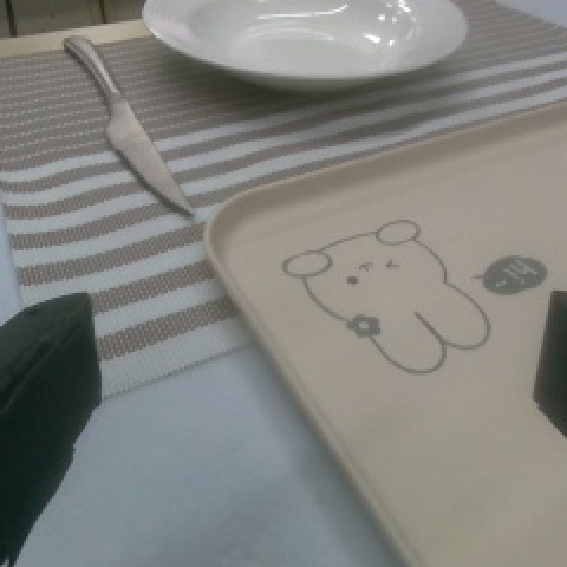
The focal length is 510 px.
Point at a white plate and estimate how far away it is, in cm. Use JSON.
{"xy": [296, 43], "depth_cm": 37.1}
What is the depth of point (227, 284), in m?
0.188
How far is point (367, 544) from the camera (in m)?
0.141
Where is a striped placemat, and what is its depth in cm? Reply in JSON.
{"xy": [102, 242], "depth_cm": 22.1}
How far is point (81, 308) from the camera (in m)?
0.087
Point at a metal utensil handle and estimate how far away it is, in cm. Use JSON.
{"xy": [76, 43], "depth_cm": 36.2}
